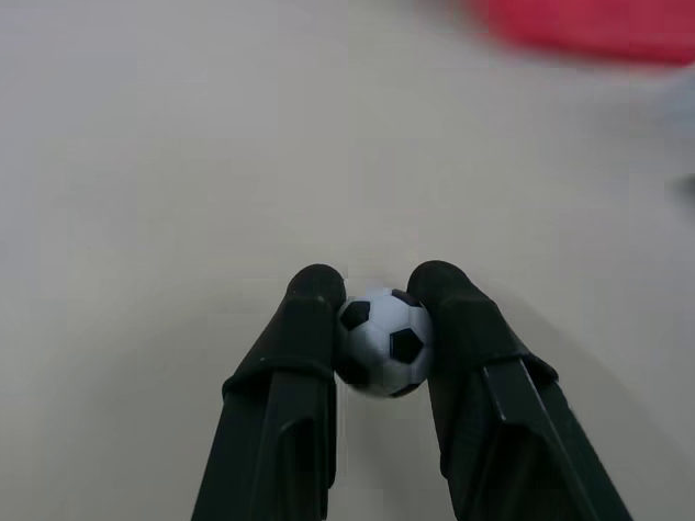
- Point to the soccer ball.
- (381, 339)
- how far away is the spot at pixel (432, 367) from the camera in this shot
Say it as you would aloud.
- Eight centimetres.
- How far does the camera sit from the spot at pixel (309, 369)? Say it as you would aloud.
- Six centimetres.
